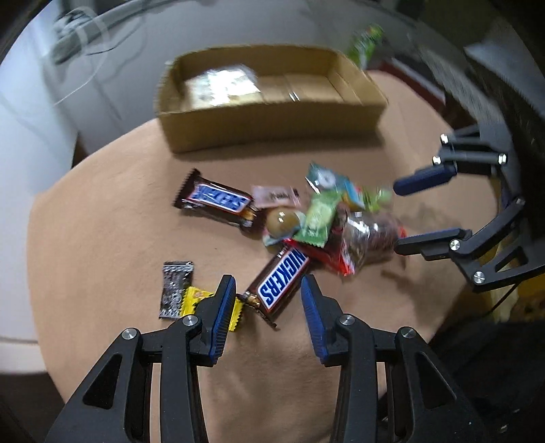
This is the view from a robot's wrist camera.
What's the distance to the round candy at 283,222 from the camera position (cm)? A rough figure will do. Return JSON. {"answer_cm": 16}
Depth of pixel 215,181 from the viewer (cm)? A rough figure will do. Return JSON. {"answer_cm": 20}
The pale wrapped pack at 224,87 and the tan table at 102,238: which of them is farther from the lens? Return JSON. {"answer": "pale wrapped pack"}
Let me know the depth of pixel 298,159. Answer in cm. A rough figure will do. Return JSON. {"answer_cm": 22}
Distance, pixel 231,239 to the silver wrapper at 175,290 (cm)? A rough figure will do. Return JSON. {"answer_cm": 6}
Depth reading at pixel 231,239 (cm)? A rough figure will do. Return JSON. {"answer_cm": 18}
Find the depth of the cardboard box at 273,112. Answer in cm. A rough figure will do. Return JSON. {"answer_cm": 16}
